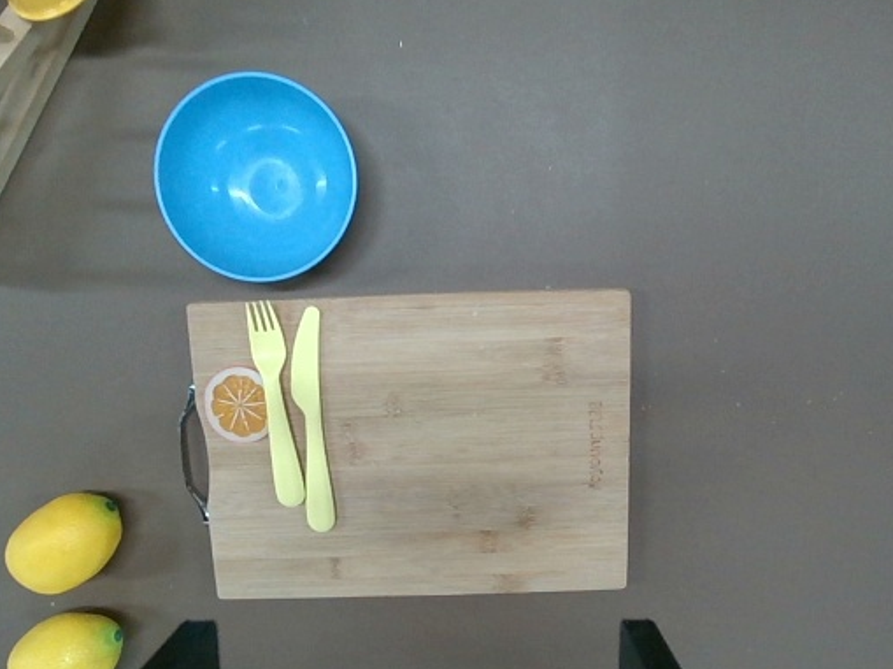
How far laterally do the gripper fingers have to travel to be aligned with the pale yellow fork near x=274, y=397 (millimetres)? Probably 132 millimetres to the left.
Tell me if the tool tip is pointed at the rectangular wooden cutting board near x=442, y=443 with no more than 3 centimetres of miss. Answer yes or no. Yes
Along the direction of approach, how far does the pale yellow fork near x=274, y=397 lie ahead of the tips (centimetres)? 34.8 centimetres.
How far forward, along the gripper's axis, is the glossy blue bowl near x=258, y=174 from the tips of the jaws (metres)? Roughly 0.337 metres.
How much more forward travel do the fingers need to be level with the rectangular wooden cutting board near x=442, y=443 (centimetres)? Still 35.6 centimetres.
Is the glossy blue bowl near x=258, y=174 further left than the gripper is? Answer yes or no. Yes
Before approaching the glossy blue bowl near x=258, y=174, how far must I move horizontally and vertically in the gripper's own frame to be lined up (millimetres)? Shift 137 millimetres to the left and 179 millimetres up.
